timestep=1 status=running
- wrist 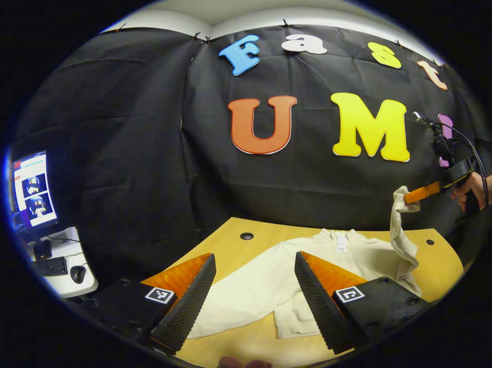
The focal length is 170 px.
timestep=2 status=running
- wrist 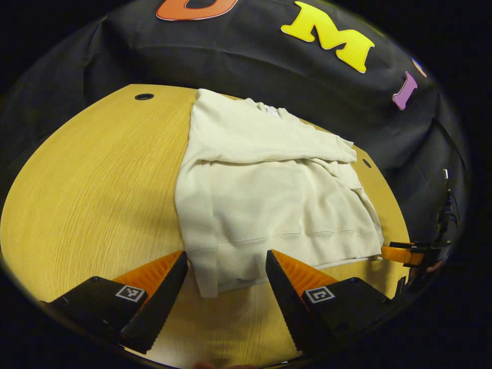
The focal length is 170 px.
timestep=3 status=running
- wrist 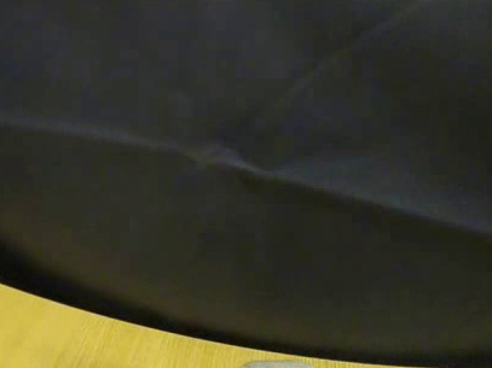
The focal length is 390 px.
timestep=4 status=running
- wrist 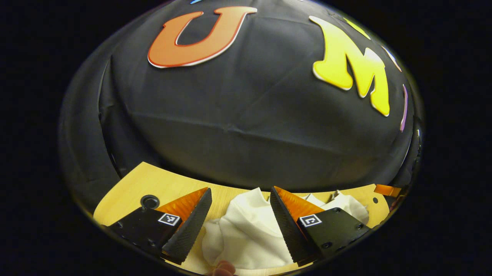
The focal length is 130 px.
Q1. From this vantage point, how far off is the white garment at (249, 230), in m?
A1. 0.178

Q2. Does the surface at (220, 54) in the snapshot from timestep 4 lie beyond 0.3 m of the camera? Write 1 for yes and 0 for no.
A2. 0

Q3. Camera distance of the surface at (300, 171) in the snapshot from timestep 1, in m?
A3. 0.605

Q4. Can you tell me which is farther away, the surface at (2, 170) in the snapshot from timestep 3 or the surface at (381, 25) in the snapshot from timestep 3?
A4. surface at (2, 170) in the snapshot from timestep 3

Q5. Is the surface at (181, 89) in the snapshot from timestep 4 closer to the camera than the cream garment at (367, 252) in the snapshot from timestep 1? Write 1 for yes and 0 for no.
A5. 1

